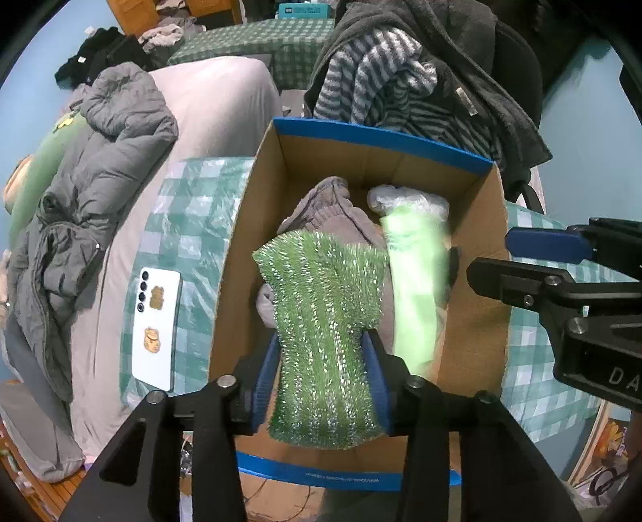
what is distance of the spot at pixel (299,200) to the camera From where the picture was taken, the spot at pixel (299,200) is about 11.4 inches away.
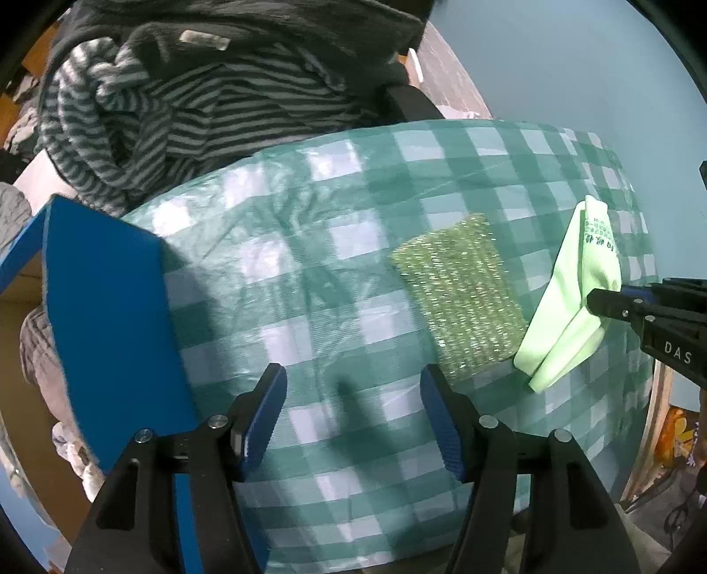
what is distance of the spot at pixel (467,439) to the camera From where the picture was taken, the spot at pixel (467,439) is about 2.7 inches away.
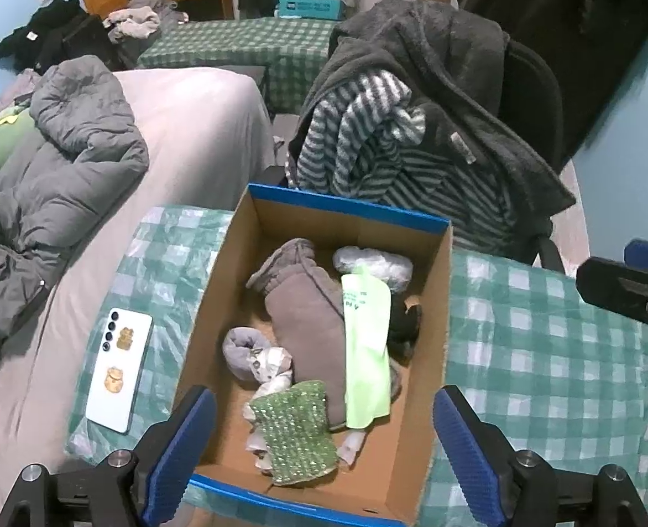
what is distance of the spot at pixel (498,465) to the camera From where the picture was taken, the spot at pixel (498,465) is about 2.8 inches away.
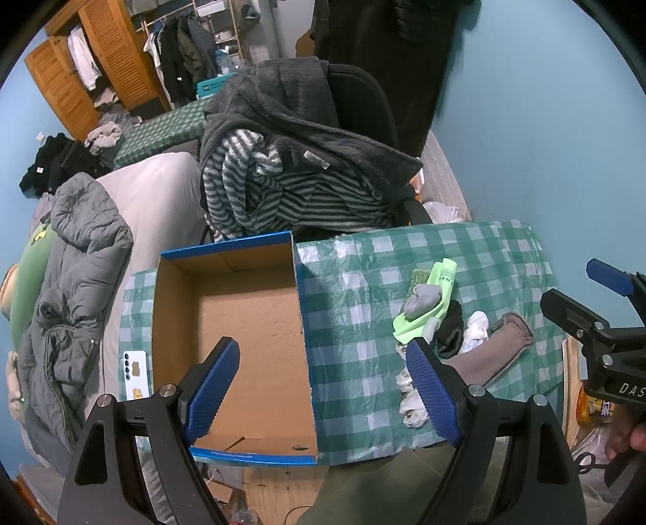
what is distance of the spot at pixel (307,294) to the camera From where the picture was taken, the spot at pixel (307,294) is about 16.3 inches away.
